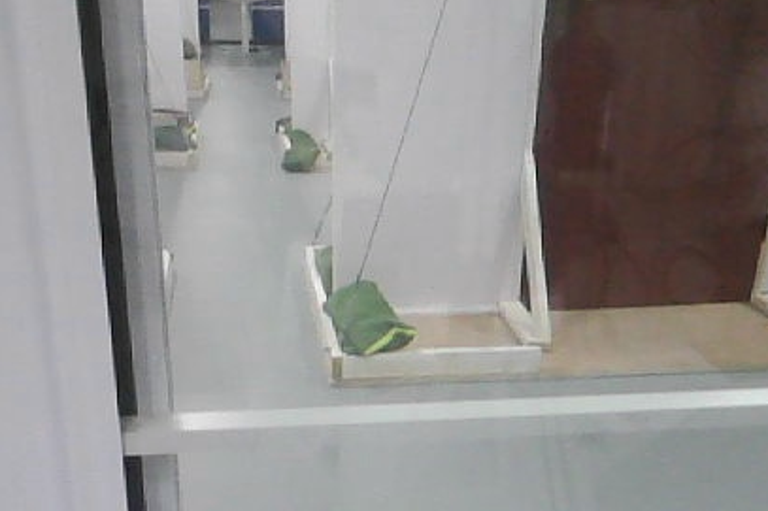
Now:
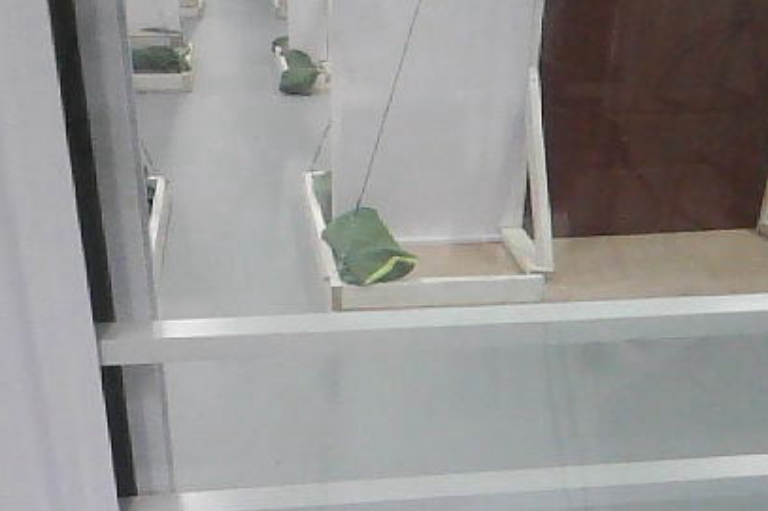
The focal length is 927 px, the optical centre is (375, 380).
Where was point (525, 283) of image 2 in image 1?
[523, 355]
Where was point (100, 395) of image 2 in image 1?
[115, 476]
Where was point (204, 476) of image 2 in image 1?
out of view
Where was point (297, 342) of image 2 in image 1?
[304, 424]
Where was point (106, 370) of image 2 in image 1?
[121, 452]
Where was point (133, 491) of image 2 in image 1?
out of view
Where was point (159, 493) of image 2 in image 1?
out of view
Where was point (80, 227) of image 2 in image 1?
[98, 318]
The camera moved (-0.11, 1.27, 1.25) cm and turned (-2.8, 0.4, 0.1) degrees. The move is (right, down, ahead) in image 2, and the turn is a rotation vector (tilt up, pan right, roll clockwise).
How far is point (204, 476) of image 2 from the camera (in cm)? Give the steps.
Match in image 1: out of view, so can't triangulate
Estimated depth ≈ 32.6 cm
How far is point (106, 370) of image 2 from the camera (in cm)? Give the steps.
Match in image 1: (121, 452)
Lens distortion: small
With the camera's turn undone = (121, 452) rotated by (2.8, -0.4, -0.1) degrees = (115, 407)
Parallax in y = 407 - 370 = 37 px
Pixels from centre = 407 - 380 = 27 px
Depth = (focal length * move down - pixels from centre * move ahead) / parallax = (927 * 1.27 - 27 * 1.25) / 37 = (1177.29 - 33.75) / 37 = 1143.54 / 37 = 30.9 cm
